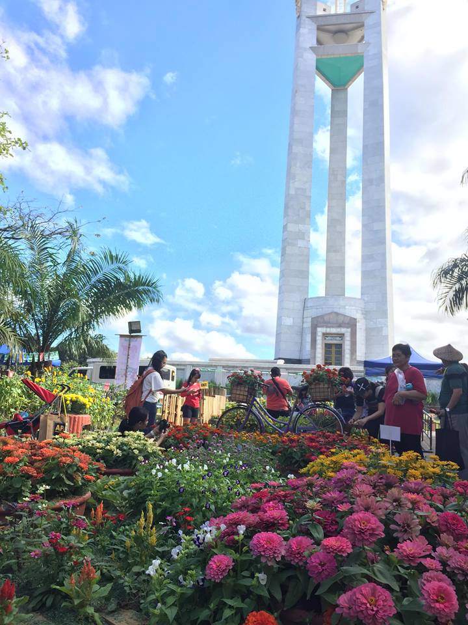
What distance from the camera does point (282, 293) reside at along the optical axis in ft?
107

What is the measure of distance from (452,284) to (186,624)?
1511cm

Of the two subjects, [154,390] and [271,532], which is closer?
[271,532]

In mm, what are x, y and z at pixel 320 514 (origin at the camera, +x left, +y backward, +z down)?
(-426, -2430, 990)

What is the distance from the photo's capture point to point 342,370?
8.32 m

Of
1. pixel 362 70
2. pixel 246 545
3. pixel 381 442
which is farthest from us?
pixel 362 70

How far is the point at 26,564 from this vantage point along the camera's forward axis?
10.5 feet

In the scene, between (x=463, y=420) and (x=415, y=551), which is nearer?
(x=415, y=551)

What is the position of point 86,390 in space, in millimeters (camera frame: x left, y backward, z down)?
(3418, -11500, 1818)

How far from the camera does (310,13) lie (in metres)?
37.1

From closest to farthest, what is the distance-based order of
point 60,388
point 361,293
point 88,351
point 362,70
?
point 60,388, point 88,351, point 361,293, point 362,70

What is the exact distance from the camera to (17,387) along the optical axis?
34.1ft

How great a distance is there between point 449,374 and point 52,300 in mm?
9961

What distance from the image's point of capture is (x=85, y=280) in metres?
13.7

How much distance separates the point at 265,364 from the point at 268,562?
26.1 metres

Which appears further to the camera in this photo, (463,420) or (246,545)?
(463,420)

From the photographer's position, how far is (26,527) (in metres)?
3.57

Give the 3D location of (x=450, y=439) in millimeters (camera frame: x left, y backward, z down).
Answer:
(-2655, -6086, 1553)

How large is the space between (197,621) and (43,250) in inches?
490

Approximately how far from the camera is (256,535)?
2.27 m

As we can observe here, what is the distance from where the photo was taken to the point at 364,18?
120ft

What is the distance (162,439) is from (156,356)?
1120 mm

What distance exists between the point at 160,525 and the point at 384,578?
230 cm
